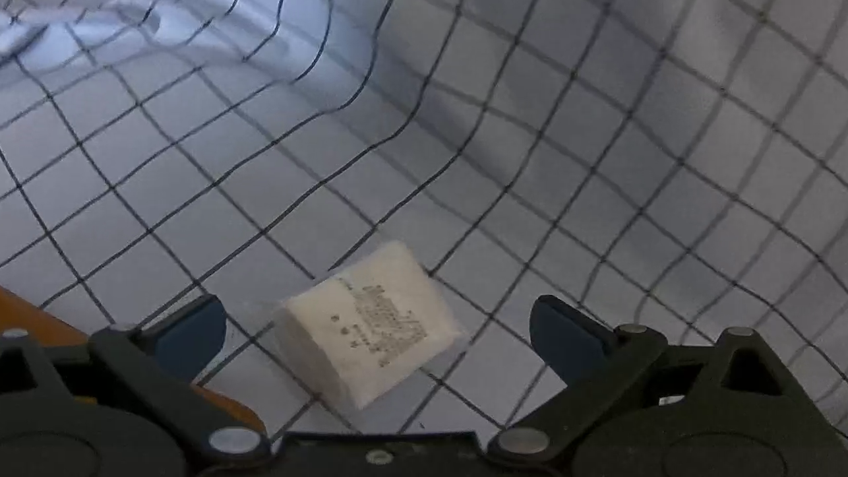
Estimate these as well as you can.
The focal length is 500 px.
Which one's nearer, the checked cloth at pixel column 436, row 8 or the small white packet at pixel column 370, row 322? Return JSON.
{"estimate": "small white packet"}

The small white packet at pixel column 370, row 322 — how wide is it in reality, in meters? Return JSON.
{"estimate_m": 0.064}

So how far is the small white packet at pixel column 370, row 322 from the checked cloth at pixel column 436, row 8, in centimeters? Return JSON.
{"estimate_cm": 15.2}

